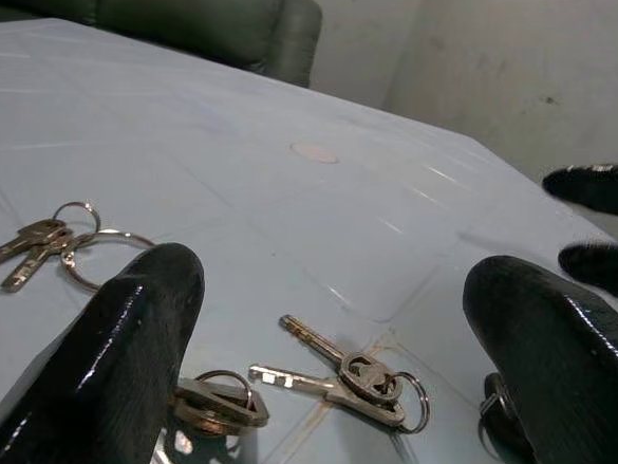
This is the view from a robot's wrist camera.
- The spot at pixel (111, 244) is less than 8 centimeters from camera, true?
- no
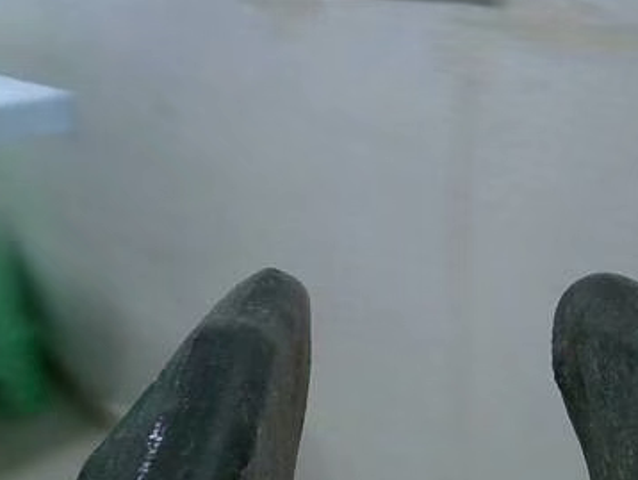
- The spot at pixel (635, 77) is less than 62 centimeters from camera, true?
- yes
